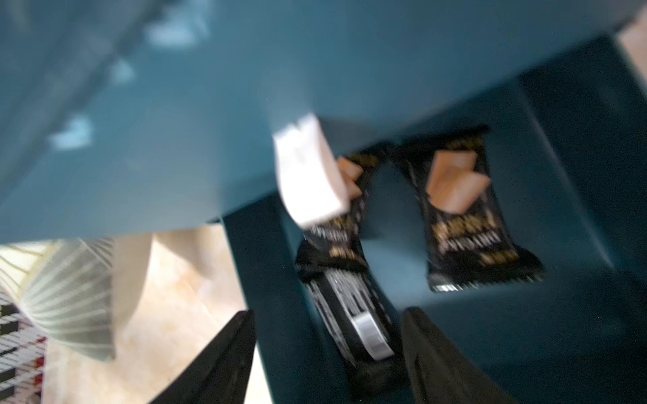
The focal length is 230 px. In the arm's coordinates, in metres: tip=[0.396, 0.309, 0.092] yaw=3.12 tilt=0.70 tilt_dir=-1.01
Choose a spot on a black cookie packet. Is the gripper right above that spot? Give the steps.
Black cookie packet: pixel (475, 257)
Going straight down, the gripper lands at: (364, 291)
Error right in the picture ≈ 0.062 m
Error up in the picture ≈ 0.024 m
Picture right, in the arm's axes = (cos(yaw), sin(yaw)) = (cos(3.12), sin(3.12)) = (-1.000, 0.022)
Picture up, in the arm's axes = (-sin(yaw), cos(yaw)) = (-0.022, -1.000)
Move = error right × picture right + error up × picture up = 0.062 × (-1.000, 0.022) + 0.024 × (-0.022, -1.000) = (-0.063, -0.023) m
Goal = tip + move = (0.396, 0.309) + (-0.063, -0.023) = (0.333, 0.286) m
Distance to move = √((-0.063)² + (-0.023)²) = 0.067 m
Lined up (within 0.02 m)? 0.067 ≥ 0.02, so no
